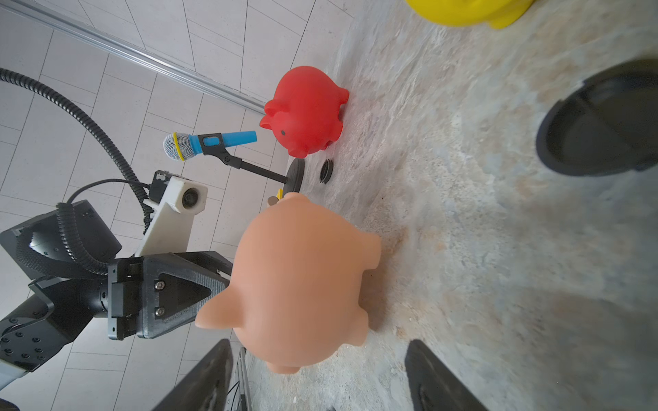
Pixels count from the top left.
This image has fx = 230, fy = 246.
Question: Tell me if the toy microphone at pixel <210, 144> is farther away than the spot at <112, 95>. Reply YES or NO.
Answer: NO

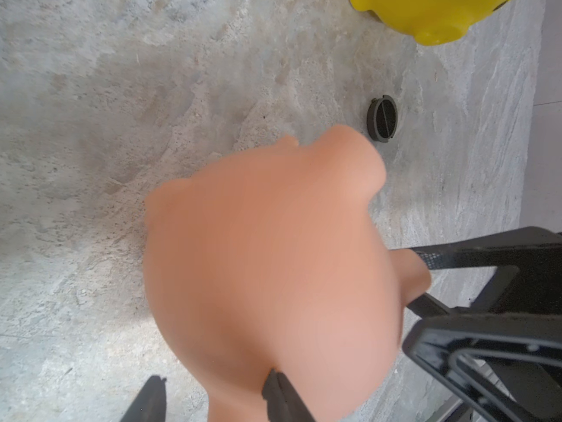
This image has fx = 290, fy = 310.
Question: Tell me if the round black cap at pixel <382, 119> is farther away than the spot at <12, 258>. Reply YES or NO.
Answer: YES

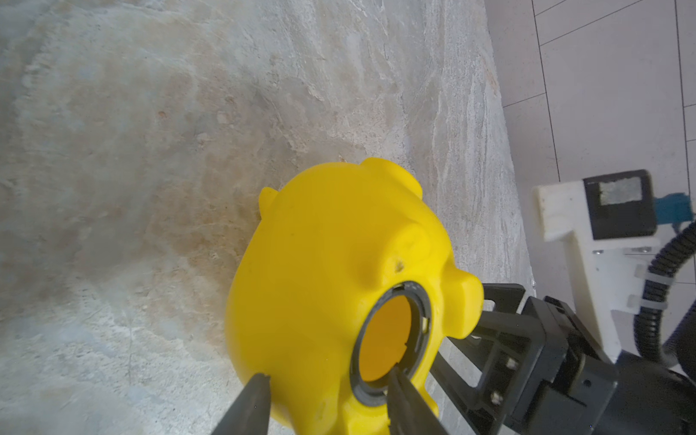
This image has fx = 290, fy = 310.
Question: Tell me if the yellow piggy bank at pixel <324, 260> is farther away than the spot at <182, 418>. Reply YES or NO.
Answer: NO

